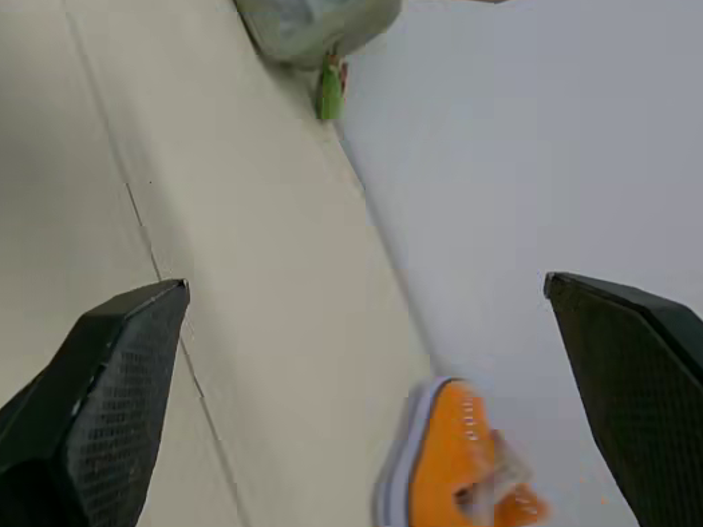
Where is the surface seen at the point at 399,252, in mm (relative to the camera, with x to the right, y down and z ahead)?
(58, -14, 641)

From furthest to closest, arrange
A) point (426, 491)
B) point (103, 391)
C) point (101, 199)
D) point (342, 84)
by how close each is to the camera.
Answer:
1. point (342, 84)
2. point (426, 491)
3. point (101, 199)
4. point (103, 391)

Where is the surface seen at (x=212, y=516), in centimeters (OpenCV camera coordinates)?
(-6.7, 12.2, 25.0)

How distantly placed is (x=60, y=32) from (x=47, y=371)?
0.292 m

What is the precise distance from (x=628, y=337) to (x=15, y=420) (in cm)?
8.2

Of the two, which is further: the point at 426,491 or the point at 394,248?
the point at 394,248

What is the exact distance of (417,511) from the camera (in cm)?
37.8

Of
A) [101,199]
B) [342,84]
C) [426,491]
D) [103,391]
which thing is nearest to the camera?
[103,391]

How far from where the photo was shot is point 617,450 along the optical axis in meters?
0.083

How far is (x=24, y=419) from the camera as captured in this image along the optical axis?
5.9 cm

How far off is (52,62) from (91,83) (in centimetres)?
2.4

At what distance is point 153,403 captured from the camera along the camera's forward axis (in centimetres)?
8.3

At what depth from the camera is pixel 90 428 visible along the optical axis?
6.1cm

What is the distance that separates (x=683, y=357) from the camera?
2.72 inches

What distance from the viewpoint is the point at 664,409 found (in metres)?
0.071

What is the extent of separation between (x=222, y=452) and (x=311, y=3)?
41.9cm

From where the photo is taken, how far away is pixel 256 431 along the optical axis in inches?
11.86

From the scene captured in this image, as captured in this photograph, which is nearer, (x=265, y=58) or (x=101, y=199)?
(x=101, y=199)

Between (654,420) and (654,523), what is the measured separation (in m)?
0.015

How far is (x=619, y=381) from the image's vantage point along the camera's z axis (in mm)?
81

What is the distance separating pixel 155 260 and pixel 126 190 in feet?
0.140

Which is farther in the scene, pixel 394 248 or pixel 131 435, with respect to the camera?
pixel 394 248

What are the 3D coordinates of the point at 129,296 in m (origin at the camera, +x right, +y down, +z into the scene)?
(-0.038, 0.006, 0.088)
